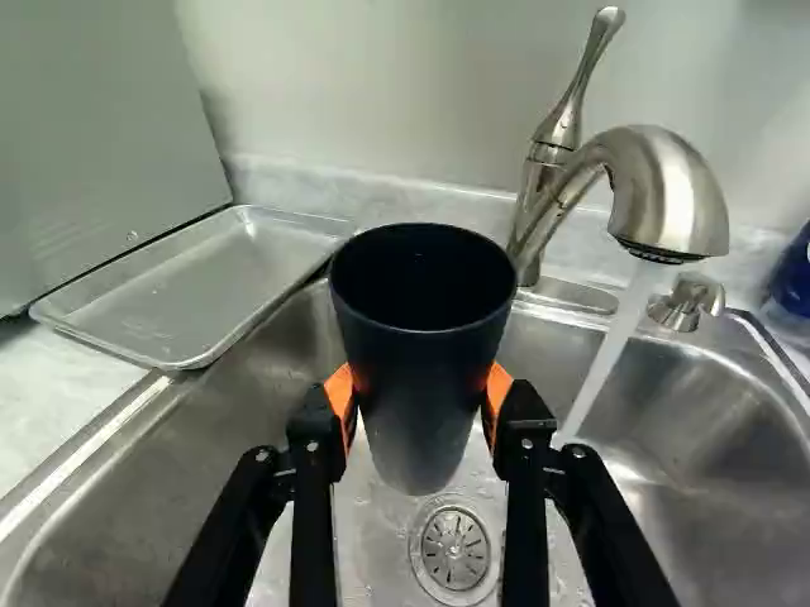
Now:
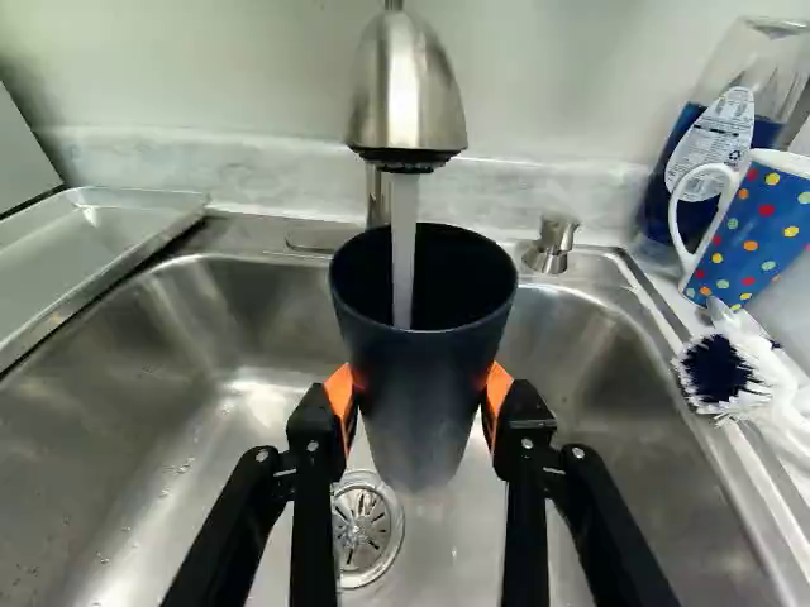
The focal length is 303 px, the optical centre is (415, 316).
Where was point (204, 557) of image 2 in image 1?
on the gripper
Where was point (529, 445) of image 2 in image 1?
on the gripper
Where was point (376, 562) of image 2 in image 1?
[476, 586]
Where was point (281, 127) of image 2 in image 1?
[425, 171]
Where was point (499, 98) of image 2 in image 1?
hidden
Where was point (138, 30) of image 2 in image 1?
[323, 83]
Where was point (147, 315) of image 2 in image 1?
[305, 324]
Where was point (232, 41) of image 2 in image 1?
[402, 98]
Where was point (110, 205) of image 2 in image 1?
[268, 223]
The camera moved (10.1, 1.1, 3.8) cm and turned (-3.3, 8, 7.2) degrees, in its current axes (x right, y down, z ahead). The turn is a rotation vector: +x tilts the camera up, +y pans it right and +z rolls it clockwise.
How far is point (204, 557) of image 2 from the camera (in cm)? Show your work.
Match in image 1: it moves with the camera, so can't triangulate
Depth: about 8.6 cm
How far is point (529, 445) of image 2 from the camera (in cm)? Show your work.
Match in image 1: it moves with the camera, so can't triangulate
Depth: about 12.1 cm
